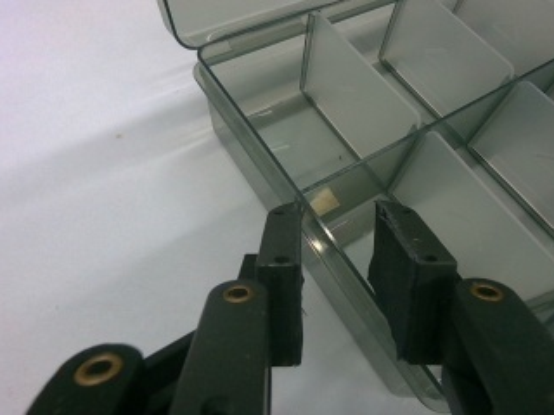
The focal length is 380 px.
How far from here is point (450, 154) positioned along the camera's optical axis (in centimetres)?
10.3

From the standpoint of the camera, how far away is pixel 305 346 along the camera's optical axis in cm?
12.6

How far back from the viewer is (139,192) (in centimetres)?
15.2

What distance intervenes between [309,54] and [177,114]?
0.210ft

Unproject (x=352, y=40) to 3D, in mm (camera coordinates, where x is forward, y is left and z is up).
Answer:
(171, -35, 77)

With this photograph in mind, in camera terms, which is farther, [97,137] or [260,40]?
[97,137]

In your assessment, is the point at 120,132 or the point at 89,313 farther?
the point at 120,132

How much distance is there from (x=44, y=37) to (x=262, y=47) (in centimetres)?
12.3

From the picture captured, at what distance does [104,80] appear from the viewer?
0.18 metres

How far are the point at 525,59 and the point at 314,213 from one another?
0.14m

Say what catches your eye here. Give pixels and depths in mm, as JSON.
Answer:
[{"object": "end wall", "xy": [244, 121], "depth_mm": 106}]

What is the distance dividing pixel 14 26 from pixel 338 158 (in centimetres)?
17.0

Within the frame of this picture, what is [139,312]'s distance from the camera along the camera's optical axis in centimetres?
13.1

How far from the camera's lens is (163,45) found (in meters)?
0.19

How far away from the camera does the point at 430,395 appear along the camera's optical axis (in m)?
0.08

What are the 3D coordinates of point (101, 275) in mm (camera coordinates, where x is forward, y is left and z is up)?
(137, 61, -24)

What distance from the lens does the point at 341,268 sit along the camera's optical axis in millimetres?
92

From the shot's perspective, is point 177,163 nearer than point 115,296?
No
